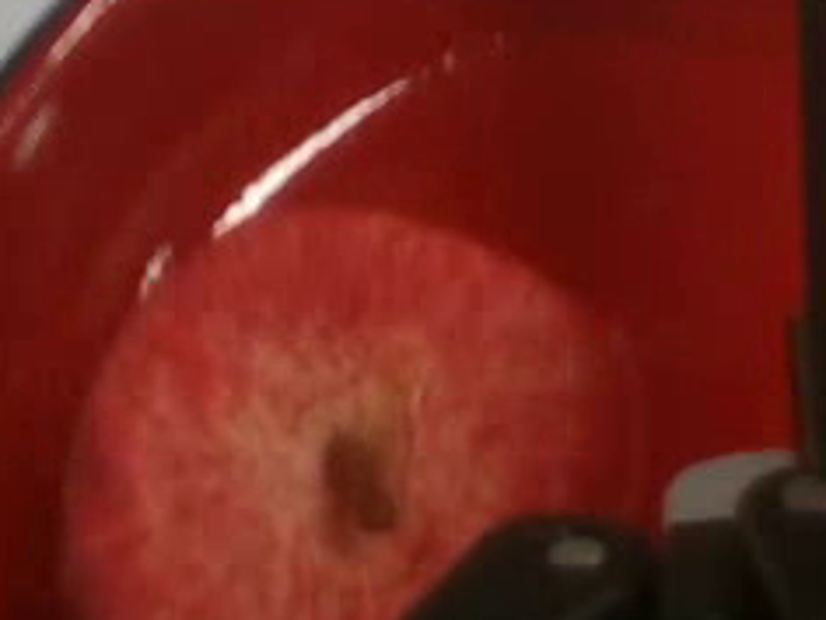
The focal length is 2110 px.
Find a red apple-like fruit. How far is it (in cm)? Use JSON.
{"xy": [337, 394], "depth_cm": 25.8}
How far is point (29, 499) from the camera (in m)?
0.296
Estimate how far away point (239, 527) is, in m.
0.249
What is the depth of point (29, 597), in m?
0.291
